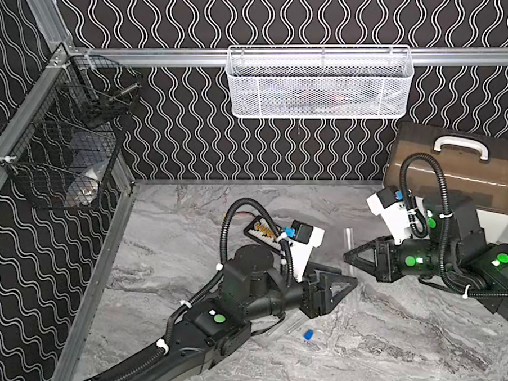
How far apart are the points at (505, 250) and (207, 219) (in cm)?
79.9
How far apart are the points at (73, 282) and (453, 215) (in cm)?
88.1
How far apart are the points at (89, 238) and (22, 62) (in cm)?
43.3
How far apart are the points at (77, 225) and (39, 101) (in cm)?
31.6
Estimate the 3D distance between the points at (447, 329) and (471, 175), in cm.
35.3
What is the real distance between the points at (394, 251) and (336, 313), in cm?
36.4
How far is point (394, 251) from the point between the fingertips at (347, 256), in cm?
10.2
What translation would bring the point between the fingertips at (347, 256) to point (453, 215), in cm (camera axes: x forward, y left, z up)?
-17.6, -12.2, 6.7
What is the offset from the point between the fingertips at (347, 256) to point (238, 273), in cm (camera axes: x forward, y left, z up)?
-16.0, 16.5, -1.2
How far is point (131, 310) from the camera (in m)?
0.979
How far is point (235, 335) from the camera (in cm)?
58.7
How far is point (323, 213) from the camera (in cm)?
116.1
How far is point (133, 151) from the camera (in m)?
1.198
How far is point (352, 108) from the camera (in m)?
0.920
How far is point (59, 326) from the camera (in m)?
0.945
